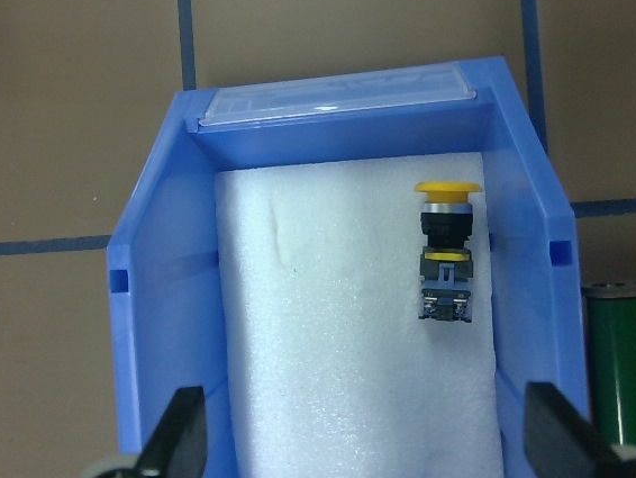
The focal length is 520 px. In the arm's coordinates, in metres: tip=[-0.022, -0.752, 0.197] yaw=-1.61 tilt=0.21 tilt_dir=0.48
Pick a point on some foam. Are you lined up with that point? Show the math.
Foam: pixel (351, 387)
Spot straight below the gripper: (371, 319)
Offset right in the picture ≈ -0.014 m
Offset up in the picture ≈ -0.043 m
Picture right, in the arm's axes = (cos(yaw), sin(yaw)) = (cos(-1.61), sin(-1.61)) = (-0.039, -0.999)
Picture up, in the arm's axes = (-sin(yaw), cos(yaw)) = (0.999, -0.039)
Move = offset right · picture right + offset up · picture up = -0.014 · (-0.039, -0.999) + (-0.043) · (0.999, -0.039) = (-0.042, 0.016) m
New position = tip + move = (-0.022, -0.752) + (-0.042, 0.016) = (-0.064, -0.736) m
Distance to move = √((-0.042)² + 0.016²) = 0.045 m
Lined up (within 0.02 m)? 0.045 ≥ 0.02, so no
